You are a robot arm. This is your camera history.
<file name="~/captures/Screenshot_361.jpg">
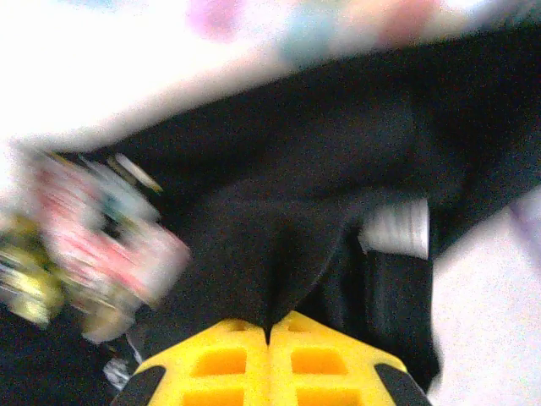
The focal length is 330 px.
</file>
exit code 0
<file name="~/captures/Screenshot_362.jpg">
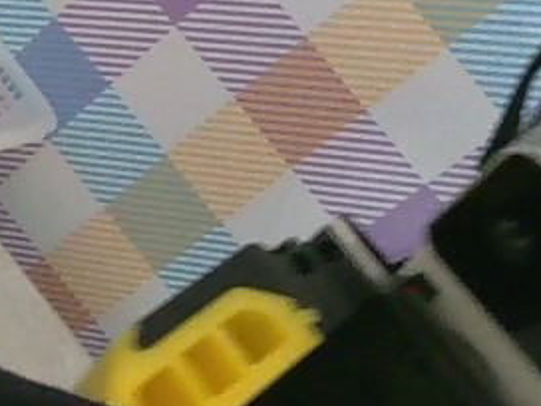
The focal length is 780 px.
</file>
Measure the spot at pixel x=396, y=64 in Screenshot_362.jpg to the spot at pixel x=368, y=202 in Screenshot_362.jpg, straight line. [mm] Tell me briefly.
128 millimetres
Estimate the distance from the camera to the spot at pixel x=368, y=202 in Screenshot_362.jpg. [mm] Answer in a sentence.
The spot at pixel x=368, y=202 in Screenshot_362.jpg sits about 751 millimetres away.
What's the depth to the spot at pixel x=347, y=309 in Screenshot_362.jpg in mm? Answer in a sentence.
The camera is 179 millimetres from the spot at pixel x=347, y=309 in Screenshot_362.jpg.
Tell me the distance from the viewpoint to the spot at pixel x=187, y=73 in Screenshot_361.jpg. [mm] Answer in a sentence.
I'd say 448 millimetres.
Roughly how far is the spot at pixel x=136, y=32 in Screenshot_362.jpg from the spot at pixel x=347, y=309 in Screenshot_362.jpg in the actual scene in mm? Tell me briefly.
Close to 617 millimetres.
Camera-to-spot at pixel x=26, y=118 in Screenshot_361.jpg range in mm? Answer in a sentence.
I'd estimate 320 millimetres.
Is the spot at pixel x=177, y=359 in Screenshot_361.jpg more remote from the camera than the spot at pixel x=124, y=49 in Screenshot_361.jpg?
No
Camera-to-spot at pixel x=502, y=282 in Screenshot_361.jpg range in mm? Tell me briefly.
Depth: 493 millimetres.
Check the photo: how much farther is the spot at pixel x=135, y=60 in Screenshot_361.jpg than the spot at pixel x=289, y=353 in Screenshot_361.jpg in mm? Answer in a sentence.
The spot at pixel x=135, y=60 in Screenshot_361.jpg sits 353 millimetres further back.
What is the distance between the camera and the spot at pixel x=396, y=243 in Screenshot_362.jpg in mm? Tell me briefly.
Depth: 756 millimetres.
